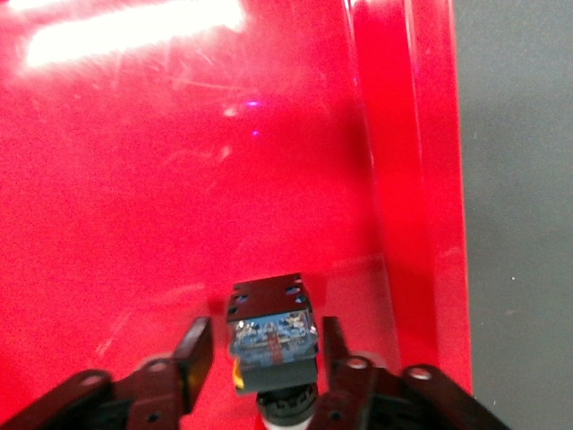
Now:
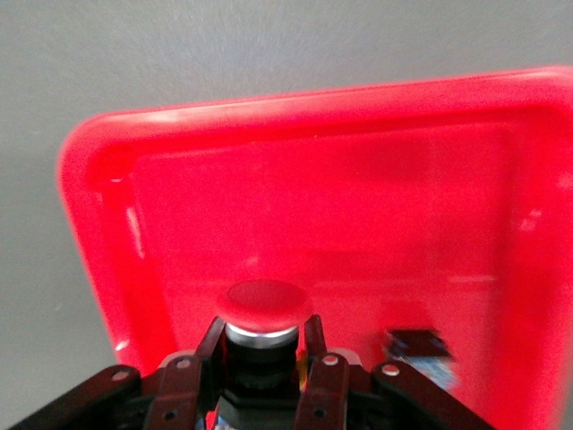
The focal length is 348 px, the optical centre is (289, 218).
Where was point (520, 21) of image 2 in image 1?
out of view
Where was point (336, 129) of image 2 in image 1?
out of view
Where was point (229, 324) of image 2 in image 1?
moved
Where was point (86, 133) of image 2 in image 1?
out of view
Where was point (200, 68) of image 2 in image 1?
out of view
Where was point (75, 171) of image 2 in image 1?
out of view
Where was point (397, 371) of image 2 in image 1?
on the gripper
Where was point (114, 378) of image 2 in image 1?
on the gripper
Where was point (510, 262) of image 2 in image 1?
[367, 154]
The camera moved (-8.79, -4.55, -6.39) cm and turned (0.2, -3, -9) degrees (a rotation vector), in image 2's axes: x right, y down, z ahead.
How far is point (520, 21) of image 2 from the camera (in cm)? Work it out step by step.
Same point in image 1: out of view, so can't triangulate
Depth by eye: about 16.3 cm
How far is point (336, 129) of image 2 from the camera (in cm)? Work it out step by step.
Same point in image 1: out of view, so can't triangulate
Depth by eye: about 17.9 cm
